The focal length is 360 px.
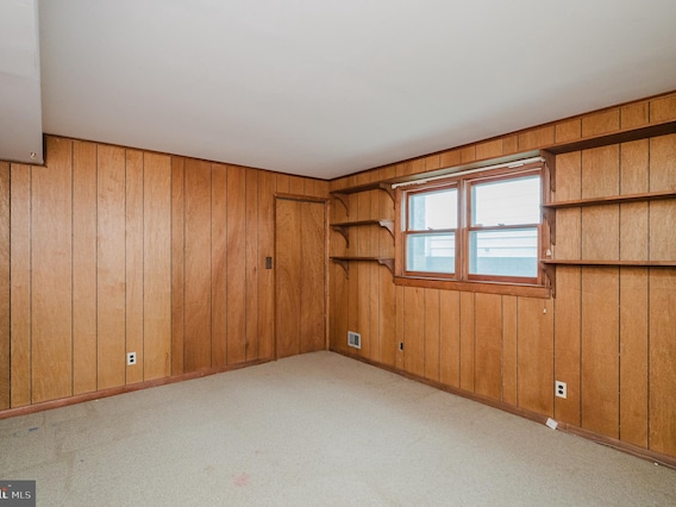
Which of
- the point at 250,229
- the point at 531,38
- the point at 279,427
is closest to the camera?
the point at 531,38

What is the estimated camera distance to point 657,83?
7.11 feet

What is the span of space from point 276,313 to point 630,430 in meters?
3.46

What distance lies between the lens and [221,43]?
174 centimetres

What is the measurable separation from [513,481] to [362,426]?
3.50 feet

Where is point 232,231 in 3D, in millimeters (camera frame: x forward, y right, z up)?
(4140, -1213, 254)

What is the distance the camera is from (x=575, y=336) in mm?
2722

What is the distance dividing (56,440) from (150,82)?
251 centimetres

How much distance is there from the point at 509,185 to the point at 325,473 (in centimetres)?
270

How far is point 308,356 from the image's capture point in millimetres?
4688

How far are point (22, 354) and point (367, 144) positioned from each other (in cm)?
346

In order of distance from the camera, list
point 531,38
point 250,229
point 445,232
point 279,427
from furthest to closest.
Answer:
point 250,229, point 445,232, point 279,427, point 531,38

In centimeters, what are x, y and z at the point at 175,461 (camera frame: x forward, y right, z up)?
(228, -103, -132)

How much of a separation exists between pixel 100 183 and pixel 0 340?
1506mm

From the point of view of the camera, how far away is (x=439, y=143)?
334 centimetres

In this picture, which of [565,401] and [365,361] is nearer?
[565,401]

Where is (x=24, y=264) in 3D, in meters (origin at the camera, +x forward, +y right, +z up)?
(2.97, -2.61, -0.09)

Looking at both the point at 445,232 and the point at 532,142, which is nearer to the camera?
the point at 532,142

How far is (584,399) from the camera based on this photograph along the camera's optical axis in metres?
2.65

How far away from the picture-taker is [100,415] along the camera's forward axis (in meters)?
2.91

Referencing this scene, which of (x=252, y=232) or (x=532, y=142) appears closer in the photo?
(x=532, y=142)

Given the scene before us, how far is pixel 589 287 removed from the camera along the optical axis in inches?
105

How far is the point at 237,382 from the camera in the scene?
3707mm
